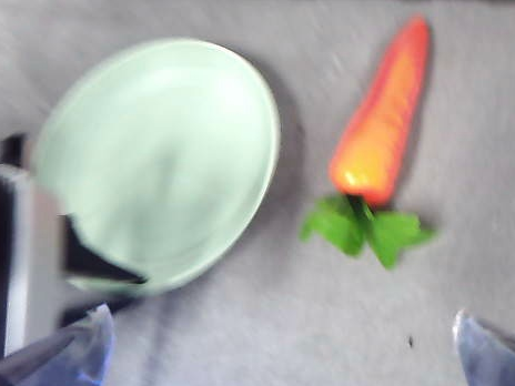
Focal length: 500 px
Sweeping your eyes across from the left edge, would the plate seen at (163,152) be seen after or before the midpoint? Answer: before
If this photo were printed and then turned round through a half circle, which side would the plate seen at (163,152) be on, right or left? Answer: right
